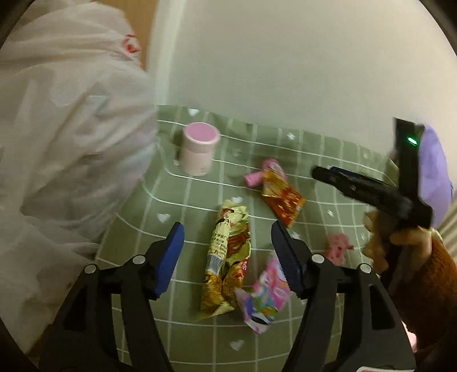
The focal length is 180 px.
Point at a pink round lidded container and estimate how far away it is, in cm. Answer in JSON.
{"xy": [200, 149], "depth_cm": 22.9}
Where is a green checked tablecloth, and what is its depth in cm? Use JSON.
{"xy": [328, 160], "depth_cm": 31.0}
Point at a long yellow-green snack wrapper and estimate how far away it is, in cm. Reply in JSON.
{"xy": [228, 257], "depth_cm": 18.2}
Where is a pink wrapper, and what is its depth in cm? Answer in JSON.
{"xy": [257, 174], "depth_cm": 27.6}
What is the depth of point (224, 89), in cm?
25.8
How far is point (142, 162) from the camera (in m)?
0.17
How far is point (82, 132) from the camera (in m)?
0.07
